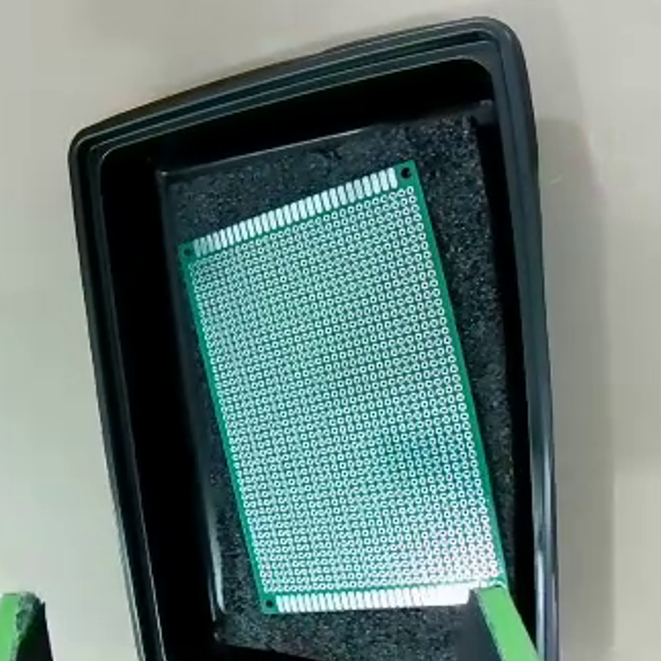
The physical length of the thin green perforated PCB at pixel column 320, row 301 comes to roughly 12 cm.
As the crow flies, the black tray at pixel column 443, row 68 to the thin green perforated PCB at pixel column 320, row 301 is 7 cm.
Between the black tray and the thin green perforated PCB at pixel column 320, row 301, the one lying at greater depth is the thin green perforated PCB.
